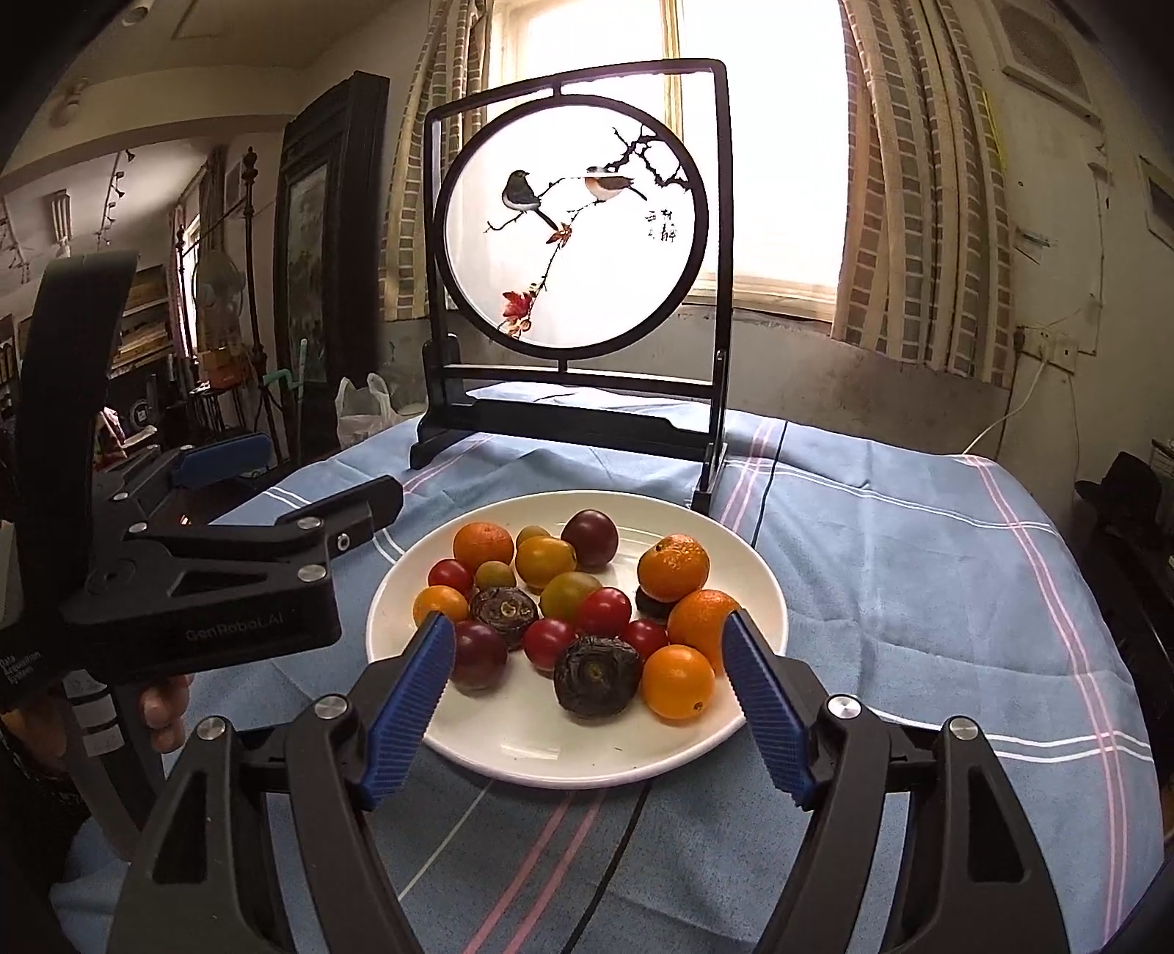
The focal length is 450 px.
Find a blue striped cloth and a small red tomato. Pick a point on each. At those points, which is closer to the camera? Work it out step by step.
Blue striped cloth: at (935, 597), depth ≈ 28.2 cm
Small red tomato: at (605, 610), depth ≈ 23.8 cm
Compare the depths: 23.8 < 28.2
Closer to the camera: small red tomato
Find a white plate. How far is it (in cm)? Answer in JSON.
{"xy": [515, 733], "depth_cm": 20.8}
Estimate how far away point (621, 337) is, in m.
0.44
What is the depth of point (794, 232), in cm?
87.1
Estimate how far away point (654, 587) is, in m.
0.26
